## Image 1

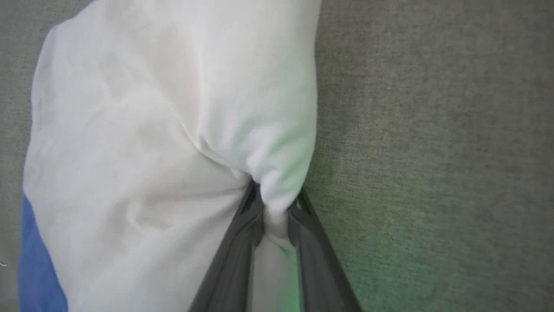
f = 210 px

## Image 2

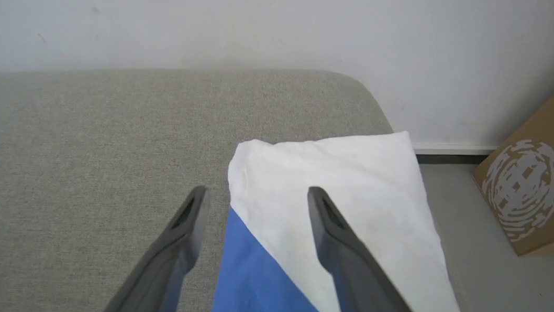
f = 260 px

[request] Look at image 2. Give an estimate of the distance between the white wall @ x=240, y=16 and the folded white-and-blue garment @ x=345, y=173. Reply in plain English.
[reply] It's about 341mm.
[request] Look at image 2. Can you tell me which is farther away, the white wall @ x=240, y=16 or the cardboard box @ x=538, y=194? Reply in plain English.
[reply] It's the cardboard box.
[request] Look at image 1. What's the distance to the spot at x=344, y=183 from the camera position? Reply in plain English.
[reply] Maybe 93mm.
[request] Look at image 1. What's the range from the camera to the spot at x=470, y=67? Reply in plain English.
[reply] Close to 80mm.
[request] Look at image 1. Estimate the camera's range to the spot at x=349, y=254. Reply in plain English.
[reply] About 90mm from the camera.
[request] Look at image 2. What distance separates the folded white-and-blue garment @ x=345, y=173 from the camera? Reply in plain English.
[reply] About 217mm from the camera.
